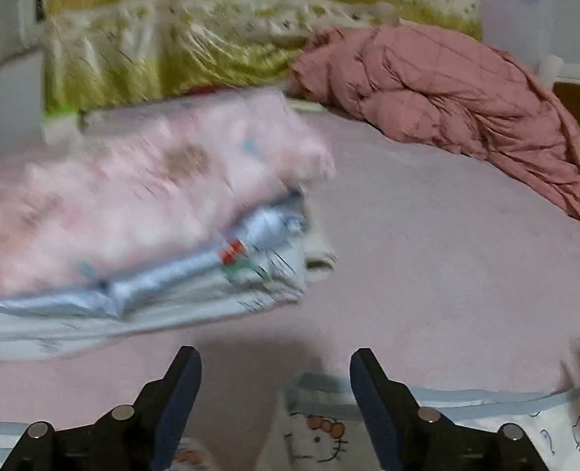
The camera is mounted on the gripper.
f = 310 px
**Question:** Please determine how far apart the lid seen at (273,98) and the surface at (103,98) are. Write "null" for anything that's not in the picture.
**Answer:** null

**Question:** I need to know: is the surface at (366,182) nearer the camera than the surface at (101,371) is? Yes or no?
**Answer:** no

**Question:** Locate a pink bed with one point. Write "null" for anything that's not in the picture.
**Answer:** (450,290)

**Question:** So how far away from us is the surface at (321,281) in this picture?
**Answer:** 25.0 cm

**Question:** I want to know how far the crumpled dusty-pink quilt seen at (475,104) is from the camera. Write "null" for anything that's not in the picture.
**Answer:** 57.5 cm

